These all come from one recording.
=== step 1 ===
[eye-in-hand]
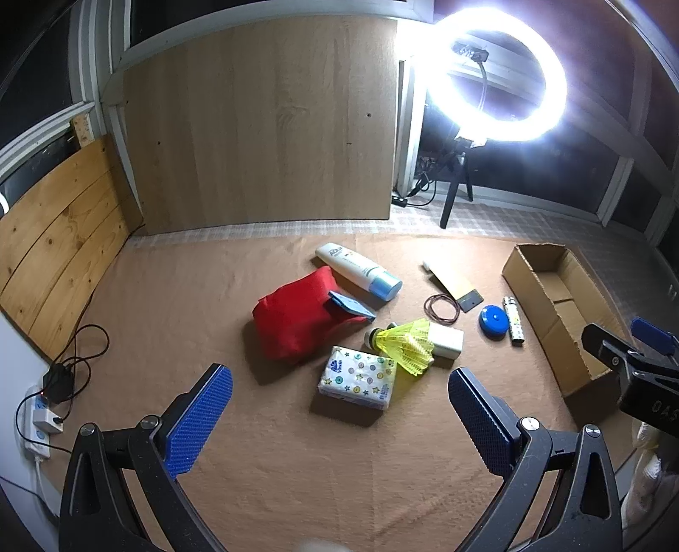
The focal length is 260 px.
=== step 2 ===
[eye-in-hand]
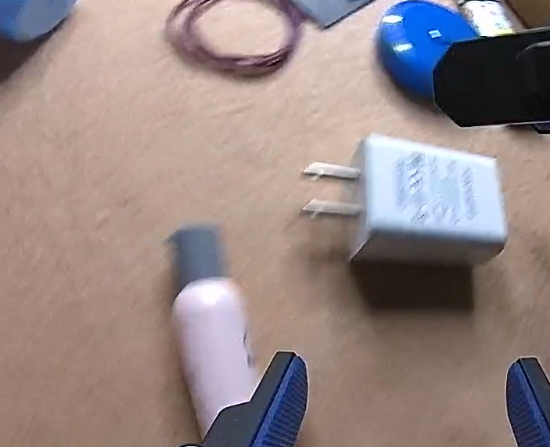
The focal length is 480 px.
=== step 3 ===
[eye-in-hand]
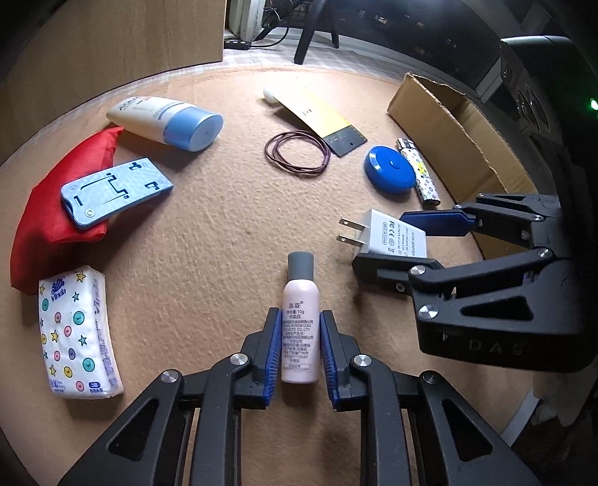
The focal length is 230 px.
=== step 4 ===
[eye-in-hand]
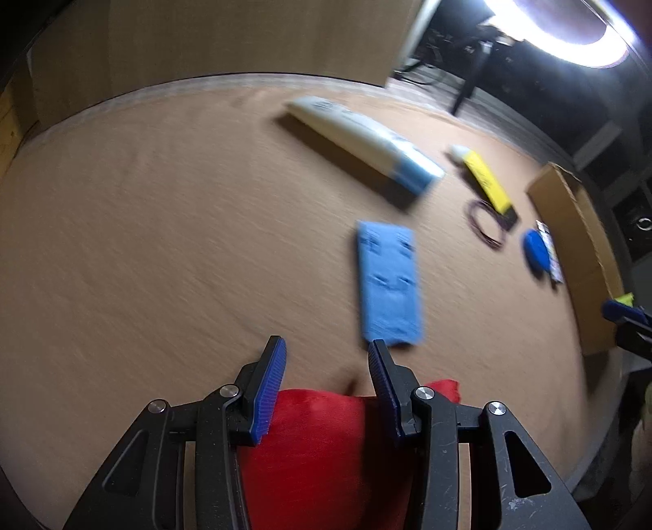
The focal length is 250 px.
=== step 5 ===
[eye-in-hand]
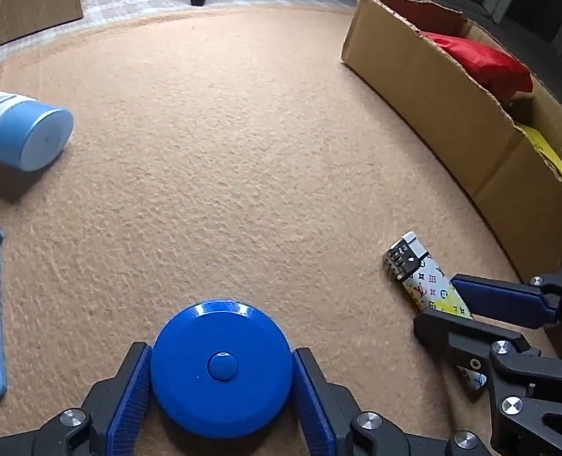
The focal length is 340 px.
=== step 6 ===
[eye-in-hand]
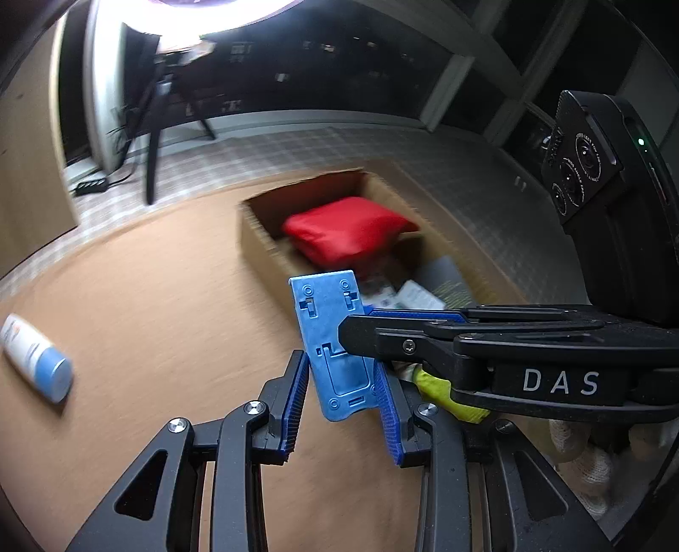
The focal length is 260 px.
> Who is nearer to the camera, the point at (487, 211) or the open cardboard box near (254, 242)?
the open cardboard box near (254, 242)
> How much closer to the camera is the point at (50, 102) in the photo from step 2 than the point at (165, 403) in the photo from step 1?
8.9 centimeters
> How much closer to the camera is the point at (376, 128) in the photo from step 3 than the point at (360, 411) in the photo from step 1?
4.2 centimeters
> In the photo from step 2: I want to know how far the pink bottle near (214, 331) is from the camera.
approx. 12.1 centimeters
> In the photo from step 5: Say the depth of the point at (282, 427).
approx. 11.1 centimeters
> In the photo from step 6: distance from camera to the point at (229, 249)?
approx. 25.1 centimeters
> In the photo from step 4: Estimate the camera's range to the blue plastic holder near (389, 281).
approx. 14.6 centimeters
